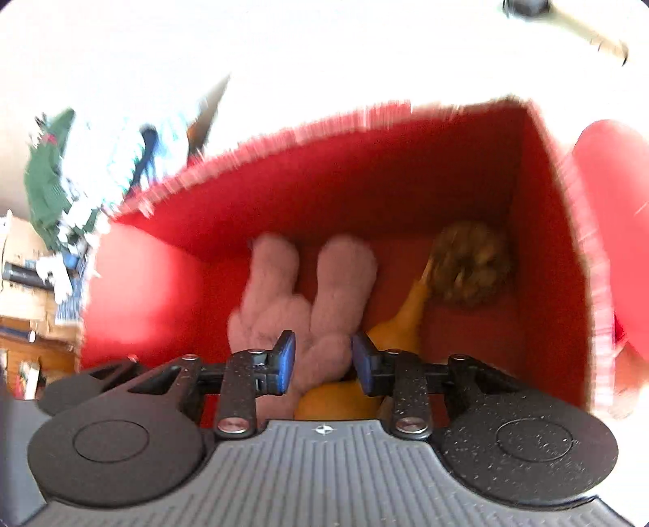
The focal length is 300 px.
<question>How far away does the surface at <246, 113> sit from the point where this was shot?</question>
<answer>35.6 centimetres.</answer>
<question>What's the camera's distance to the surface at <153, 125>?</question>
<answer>48.1 centimetres.</answer>
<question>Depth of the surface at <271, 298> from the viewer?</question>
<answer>21.0 centimetres.</answer>
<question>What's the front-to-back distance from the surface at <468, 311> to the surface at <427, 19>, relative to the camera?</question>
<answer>11.3 centimetres.</answer>
